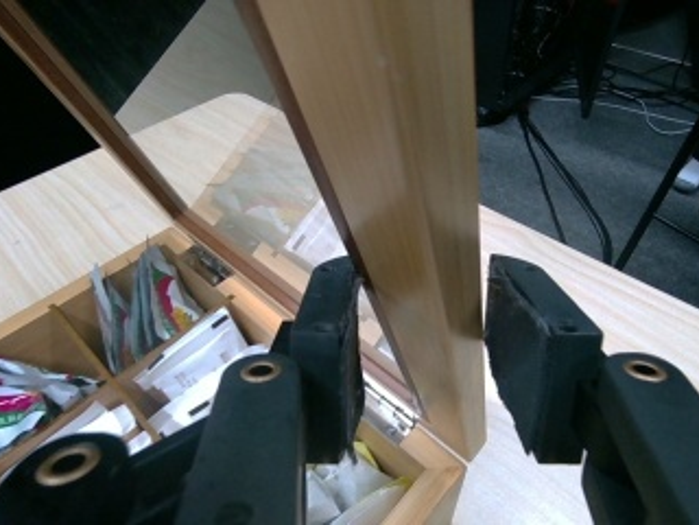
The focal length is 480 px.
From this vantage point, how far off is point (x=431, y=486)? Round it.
0.2 m or so.
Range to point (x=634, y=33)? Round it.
It's about 1.8 m away.
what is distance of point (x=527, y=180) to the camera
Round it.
Its depth is about 1.4 m.
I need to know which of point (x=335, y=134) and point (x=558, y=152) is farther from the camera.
Point (x=558, y=152), it's more distant.
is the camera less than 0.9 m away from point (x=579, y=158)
no
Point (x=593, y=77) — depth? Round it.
It's about 1.4 m away.
